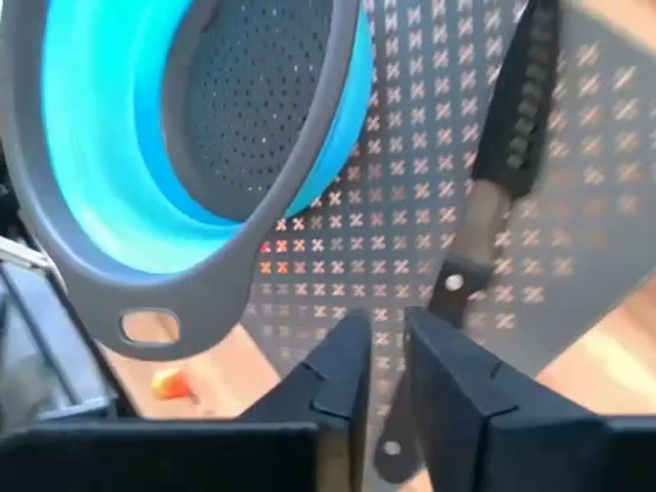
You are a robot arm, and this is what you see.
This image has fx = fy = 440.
dist the black-handled knife at (504, 163) to point (254, 100)?
1: 13.9 centimetres
2: 50.8 centimetres
3: 33.0 centimetres
4: 21.4 centimetres
1
Does point (254, 100) or the black-handled knife at (504, 163) sit farther from the camera?
1: the black-handled knife at (504, 163)
2: point (254, 100)
2
Give me the range from the camera to point (272, 33).
1: 39.5 centimetres
2: 23.5 centimetres
2
In this picture, how far from the camera is point (159, 237)?
1: 42.9 centimetres
2: 20.8 centimetres
2
what is distance of point (14, 67) to the camera
1: 10.4 centimetres
2: 21.4 centimetres
2
Roughly how far is point (272, 33) from point (14, 67) in the actual scene?
1: 5.7 centimetres
2: 12.3 centimetres
2
